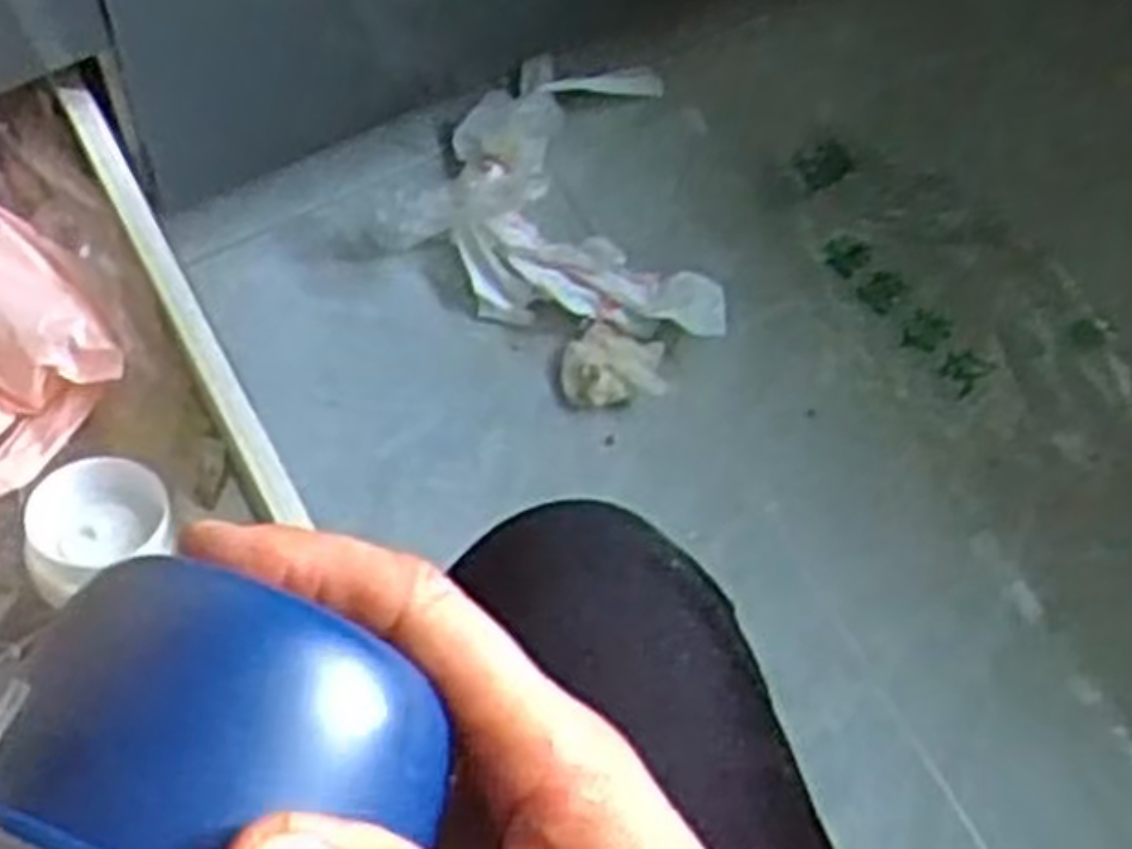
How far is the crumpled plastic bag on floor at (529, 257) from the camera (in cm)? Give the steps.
Edge pixels: (469, 110), (724, 334)
Real size: about 26.1 cm
Size in pixels = sqrt((724 - 469)^2 + (334 - 110)^2) = 339 px
Focal length: about 1430 px
Distance from the camera = focal length * real size / size in pixels = 1430 * 26.1 / 339 = 110.1 cm
